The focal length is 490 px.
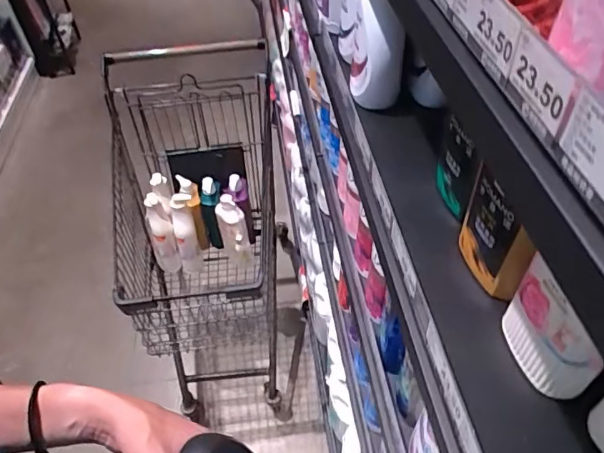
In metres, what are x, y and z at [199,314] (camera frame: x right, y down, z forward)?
(-0.230, 0.197, 1.108)

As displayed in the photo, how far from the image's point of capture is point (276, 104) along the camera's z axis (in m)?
2.59

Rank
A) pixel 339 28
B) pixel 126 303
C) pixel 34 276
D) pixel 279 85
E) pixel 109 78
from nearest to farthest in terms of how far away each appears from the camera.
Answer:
pixel 339 28, pixel 126 303, pixel 109 78, pixel 34 276, pixel 279 85

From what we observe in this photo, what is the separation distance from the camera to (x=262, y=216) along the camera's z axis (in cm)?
158.4

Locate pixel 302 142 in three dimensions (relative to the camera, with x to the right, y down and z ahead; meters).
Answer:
(0.002, -0.303, 1.777)

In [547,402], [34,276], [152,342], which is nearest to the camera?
[547,402]

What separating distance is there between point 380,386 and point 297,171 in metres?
1.16

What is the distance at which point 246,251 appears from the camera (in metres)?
1.43

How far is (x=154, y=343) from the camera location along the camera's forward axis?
1.21 m

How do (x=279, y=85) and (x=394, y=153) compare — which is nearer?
(x=394, y=153)

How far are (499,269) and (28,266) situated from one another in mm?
2215

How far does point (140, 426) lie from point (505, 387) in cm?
34.4

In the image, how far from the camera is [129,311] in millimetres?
1068

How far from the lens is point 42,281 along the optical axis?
212.9 centimetres

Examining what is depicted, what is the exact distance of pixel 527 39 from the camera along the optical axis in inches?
9.31

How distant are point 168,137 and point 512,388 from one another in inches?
47.90

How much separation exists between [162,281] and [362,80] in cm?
96.4

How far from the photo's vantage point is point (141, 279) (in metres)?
1.31

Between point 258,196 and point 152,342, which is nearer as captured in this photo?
point 152,342

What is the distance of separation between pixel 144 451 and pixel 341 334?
0.86 m

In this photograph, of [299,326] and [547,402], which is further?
[299,326]

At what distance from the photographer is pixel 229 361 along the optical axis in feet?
5.62

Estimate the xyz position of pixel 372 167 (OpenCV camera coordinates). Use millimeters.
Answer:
(92, -77, 646)
